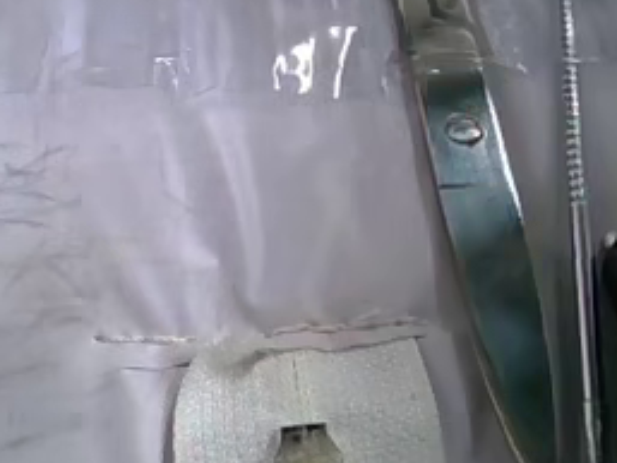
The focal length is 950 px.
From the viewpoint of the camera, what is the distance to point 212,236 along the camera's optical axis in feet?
0.368

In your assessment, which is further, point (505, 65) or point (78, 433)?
point (505, 65)

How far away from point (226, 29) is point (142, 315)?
0.046 metres

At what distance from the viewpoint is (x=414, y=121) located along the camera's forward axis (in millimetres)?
121

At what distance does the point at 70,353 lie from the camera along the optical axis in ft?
0.338

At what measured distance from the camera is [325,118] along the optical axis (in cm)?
12.1

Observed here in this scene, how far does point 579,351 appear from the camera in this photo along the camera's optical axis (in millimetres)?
103

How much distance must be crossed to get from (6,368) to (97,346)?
10 millimetres

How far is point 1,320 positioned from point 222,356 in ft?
0.086

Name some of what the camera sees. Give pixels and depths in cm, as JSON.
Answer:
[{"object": "scissors", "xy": [452, 63], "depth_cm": 12.6}]

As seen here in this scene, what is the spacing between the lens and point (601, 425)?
0.325ft

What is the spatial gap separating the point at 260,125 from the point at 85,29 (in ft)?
0.106

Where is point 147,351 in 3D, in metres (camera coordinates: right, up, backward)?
(-0.018, -0.013, -0.104)

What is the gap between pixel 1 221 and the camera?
0.372ft

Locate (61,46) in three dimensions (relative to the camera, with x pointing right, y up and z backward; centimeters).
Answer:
(-3.5, 2.6, -13.0)

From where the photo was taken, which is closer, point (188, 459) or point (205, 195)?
point (188, 459)

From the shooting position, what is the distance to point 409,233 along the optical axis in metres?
0.112
